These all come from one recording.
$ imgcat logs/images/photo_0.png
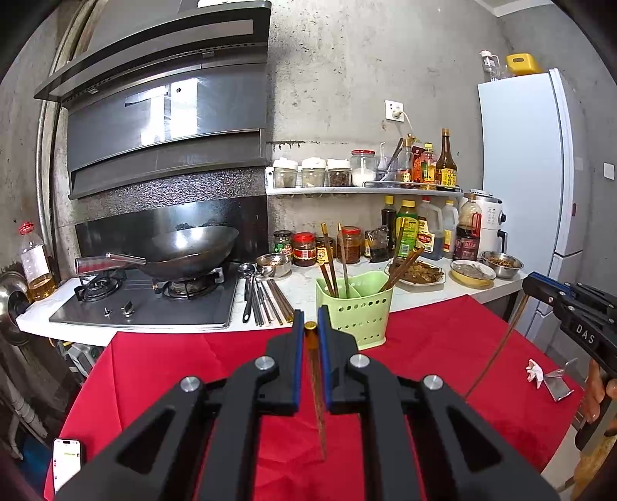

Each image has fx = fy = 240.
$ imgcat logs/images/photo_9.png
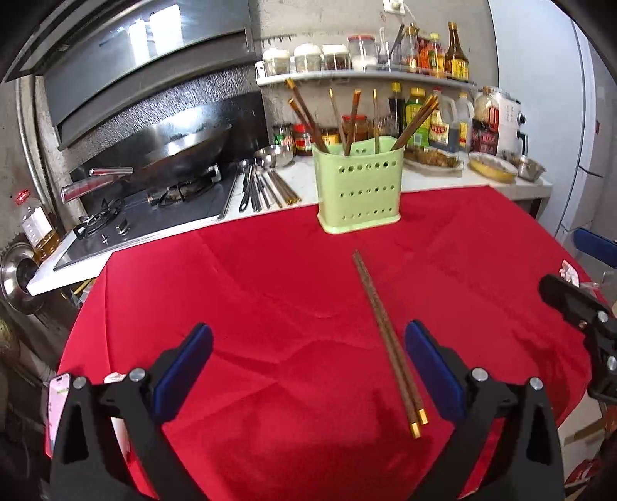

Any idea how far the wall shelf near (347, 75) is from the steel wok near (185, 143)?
563 millimeters
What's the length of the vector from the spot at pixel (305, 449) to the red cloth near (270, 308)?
170 millimeters
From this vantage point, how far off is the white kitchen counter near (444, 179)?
531 millimeters
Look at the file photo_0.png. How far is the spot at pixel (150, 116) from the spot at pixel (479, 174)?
1511 millimeters
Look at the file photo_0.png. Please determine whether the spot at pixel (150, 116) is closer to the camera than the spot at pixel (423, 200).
yes
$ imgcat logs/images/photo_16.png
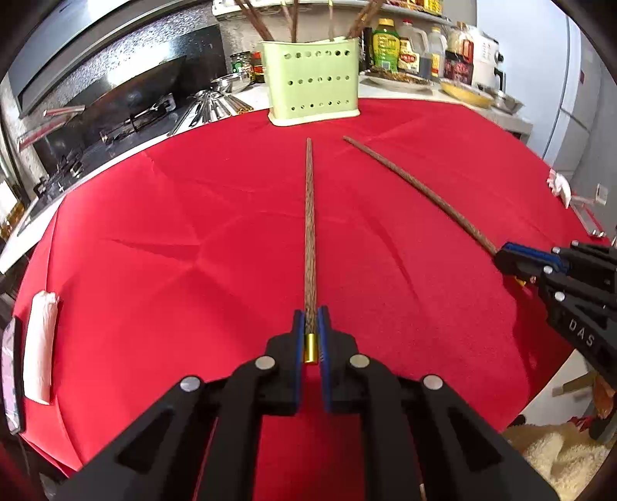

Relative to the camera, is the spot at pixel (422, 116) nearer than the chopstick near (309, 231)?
no
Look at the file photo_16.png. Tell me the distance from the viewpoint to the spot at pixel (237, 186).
220 millimeters
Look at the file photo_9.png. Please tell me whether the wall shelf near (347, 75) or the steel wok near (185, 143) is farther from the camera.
the steel wok
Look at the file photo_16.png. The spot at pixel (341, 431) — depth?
96 millimeters
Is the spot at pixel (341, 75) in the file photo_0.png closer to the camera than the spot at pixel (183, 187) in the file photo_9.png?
no
